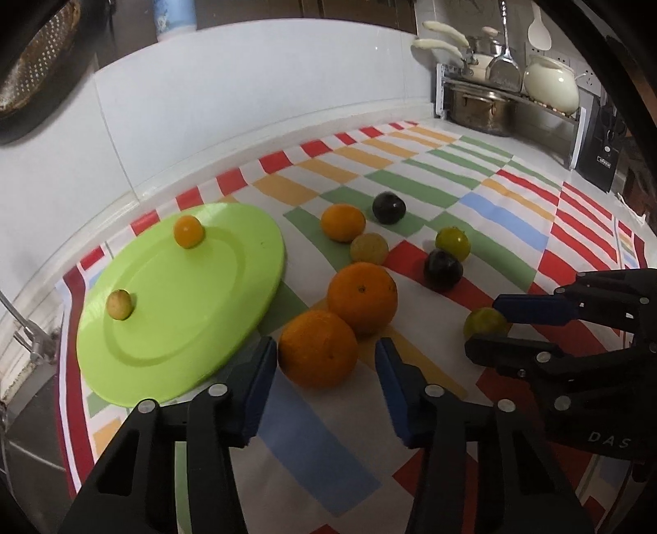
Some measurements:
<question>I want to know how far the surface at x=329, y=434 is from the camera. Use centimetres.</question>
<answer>11.0 centimetres.</answer>
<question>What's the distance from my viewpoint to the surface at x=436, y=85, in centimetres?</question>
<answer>46.6 centimetres.</answer>
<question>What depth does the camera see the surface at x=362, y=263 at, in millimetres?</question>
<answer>144 millimetres.</answer>
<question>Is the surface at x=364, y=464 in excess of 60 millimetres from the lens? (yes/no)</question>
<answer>Yes.</answer>
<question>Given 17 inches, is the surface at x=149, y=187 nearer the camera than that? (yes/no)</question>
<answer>Yes.</answer>
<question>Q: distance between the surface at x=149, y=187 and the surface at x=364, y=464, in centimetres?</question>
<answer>37.2 centimetres.</answer>
